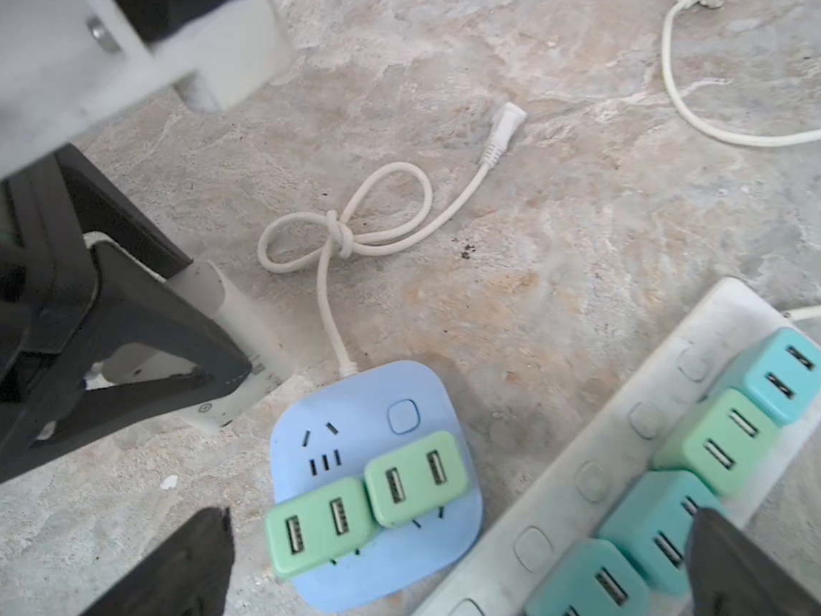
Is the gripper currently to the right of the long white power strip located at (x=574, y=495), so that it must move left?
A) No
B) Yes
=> A) No
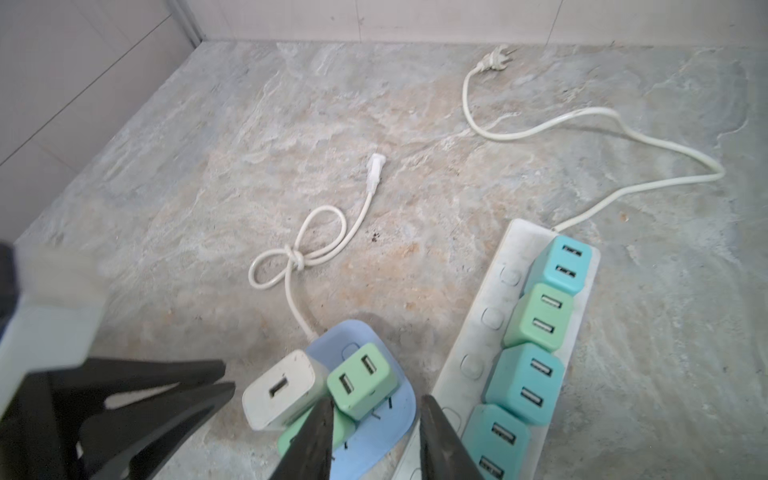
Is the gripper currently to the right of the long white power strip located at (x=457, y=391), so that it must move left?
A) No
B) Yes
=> A) No
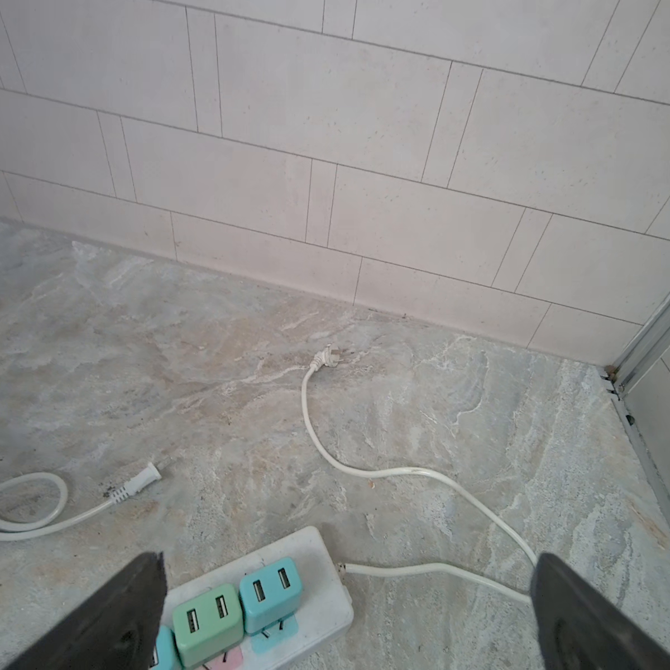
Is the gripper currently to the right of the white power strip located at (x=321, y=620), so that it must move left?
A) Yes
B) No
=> A) Yes
